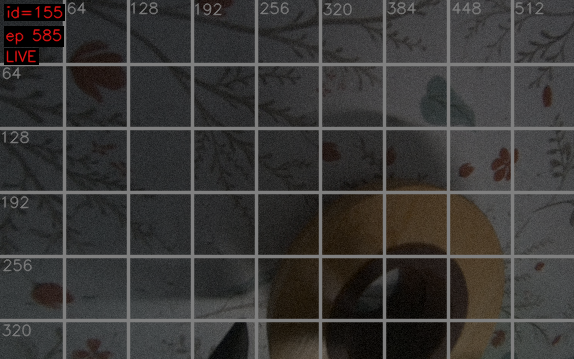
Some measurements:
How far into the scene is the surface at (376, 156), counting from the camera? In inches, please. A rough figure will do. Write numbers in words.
four inches
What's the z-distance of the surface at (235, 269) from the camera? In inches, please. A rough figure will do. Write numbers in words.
four inches
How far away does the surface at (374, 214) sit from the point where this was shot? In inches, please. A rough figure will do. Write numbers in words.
three inches
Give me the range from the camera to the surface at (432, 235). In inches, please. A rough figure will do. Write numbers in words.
four inches
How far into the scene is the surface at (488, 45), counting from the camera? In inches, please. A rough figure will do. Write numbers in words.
four inches
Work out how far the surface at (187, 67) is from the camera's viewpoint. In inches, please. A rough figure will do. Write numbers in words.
four inches
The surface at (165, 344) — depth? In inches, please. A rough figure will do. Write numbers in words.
four inches
